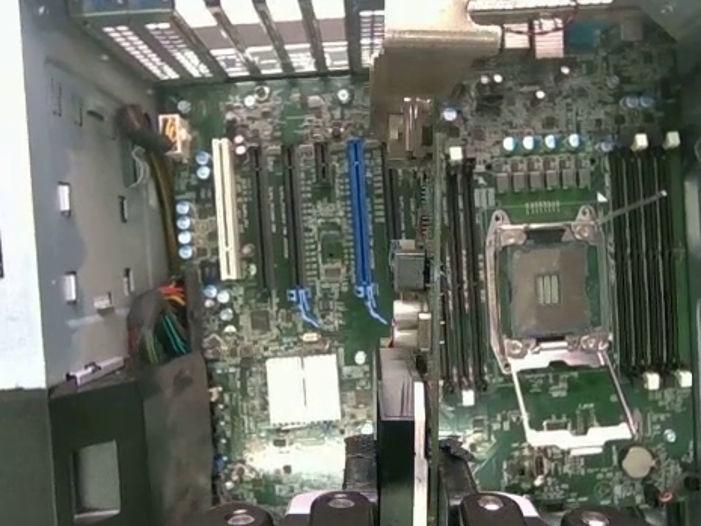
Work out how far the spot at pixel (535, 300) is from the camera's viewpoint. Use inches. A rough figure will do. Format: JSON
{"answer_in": 15}
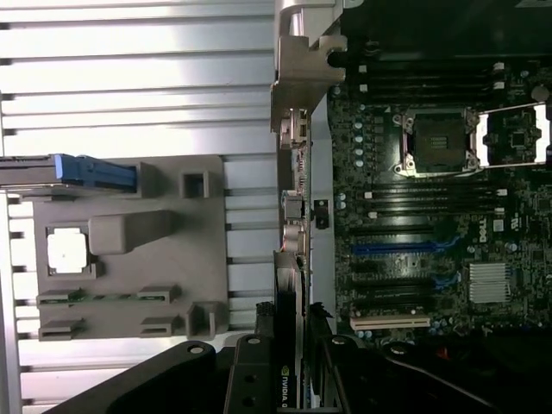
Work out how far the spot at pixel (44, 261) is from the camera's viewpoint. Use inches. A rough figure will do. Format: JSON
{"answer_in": 15}
